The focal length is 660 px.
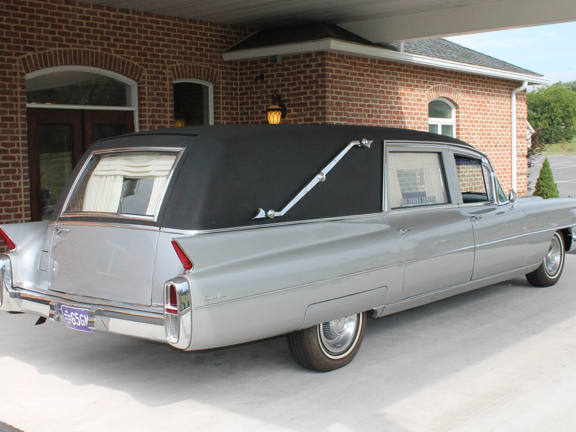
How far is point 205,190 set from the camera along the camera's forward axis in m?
4.22

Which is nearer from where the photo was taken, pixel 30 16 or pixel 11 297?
pixel 11 297

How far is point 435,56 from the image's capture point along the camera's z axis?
12.7 m

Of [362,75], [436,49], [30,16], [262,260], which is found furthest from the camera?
[436,49]

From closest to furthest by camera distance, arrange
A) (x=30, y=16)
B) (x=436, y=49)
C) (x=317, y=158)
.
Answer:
(x=317, y=158), (x=30, y=16), (x=436, y=49)

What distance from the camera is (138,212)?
4421 millimetres

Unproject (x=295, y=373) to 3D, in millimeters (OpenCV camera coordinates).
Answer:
(56, 1137, 4748)

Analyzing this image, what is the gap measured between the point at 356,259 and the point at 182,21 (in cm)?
719

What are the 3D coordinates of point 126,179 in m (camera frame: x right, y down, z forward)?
(-1.16, -0.27, 4.70)

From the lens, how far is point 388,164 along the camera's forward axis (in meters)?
5.38

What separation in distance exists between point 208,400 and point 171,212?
1244mm

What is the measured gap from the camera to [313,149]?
4902 mm

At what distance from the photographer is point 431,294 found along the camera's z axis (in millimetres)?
5471

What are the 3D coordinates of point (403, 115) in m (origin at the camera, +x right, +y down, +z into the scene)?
(2.16, -1.87, 12.28)

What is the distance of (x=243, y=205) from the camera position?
172 inches

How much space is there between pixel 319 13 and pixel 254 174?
642 cm

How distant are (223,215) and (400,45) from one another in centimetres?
830

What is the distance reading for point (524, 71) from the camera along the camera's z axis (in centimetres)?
1580

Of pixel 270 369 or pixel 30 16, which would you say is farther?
pixel 30 16

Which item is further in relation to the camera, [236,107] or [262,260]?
[236,107]

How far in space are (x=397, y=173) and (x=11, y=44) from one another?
585 centimetres

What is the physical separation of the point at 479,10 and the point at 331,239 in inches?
281

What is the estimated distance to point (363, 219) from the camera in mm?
5062
